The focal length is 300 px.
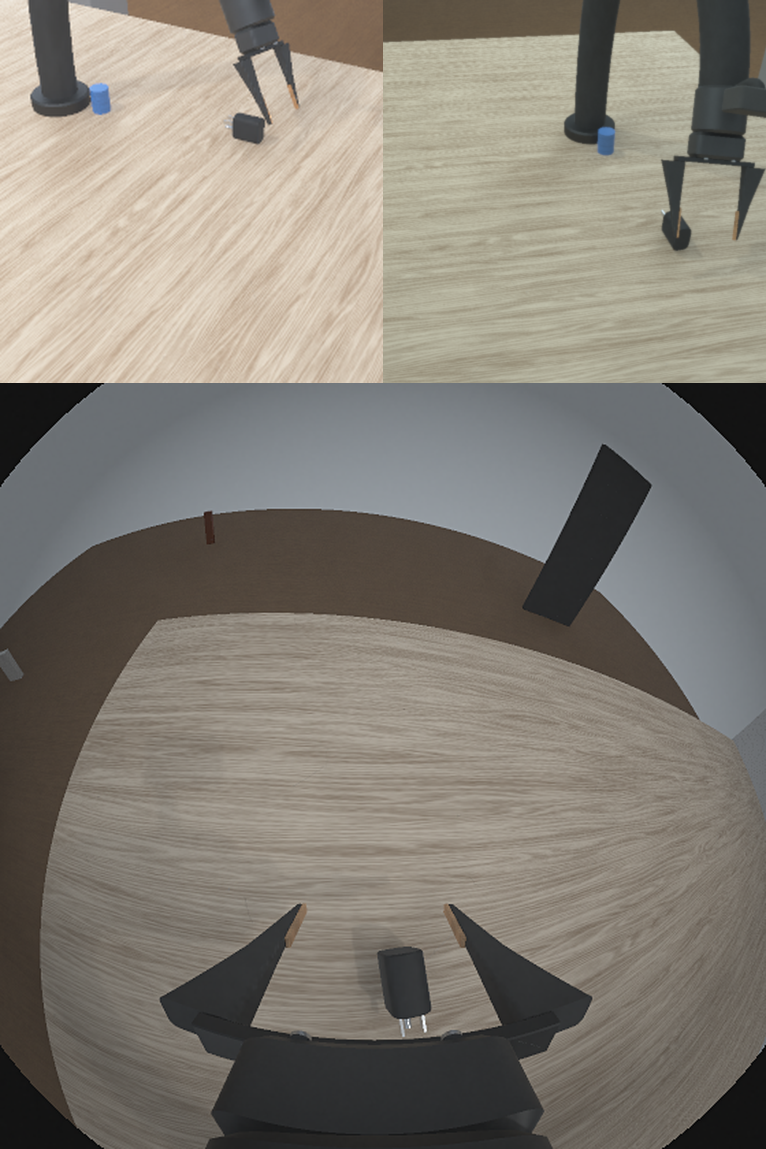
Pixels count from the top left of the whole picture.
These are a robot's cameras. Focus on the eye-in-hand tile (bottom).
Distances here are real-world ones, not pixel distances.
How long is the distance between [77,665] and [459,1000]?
206.9 centimetres

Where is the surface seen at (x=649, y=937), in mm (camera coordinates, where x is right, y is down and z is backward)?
(283, 183, -183)

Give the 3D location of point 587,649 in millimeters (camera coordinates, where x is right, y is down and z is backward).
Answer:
(1702, -962, -1913)

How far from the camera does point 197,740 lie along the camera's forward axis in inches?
8.27

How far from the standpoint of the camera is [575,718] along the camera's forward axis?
0.32 m

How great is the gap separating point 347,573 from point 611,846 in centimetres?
206.8

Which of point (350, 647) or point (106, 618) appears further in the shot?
point (106, 618)

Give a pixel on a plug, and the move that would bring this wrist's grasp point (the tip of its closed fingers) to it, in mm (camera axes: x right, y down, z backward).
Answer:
(405, 986), offset (16, 40, 15)

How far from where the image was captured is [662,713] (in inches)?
16.93

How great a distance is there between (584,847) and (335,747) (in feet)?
0.81

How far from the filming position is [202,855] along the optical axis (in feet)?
0.55

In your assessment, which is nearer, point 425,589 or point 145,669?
point 145,669

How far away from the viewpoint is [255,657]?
0.881 feet

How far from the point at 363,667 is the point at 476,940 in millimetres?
258

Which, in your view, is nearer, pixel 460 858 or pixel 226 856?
pixel 226 856

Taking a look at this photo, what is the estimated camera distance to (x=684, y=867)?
23.7 centimetres

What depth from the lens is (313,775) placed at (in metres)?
0.21

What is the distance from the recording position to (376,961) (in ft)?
0.52
